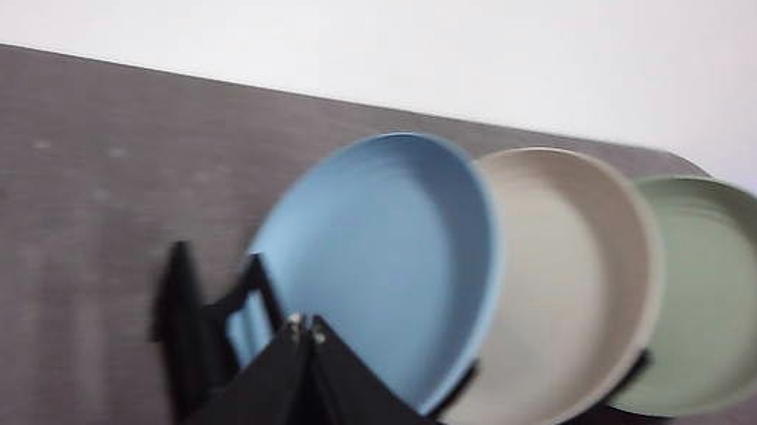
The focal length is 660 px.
Question: How far must I push the gripper forward so the fingertips line up with the blue plate at (x=380, y=243)? Use cm. A rough figure will do.
Answer: That'd be 28 cm.

Question: Would you need to slide right to line up with the blue plate at (x=380, y=243)?
Answer: yes

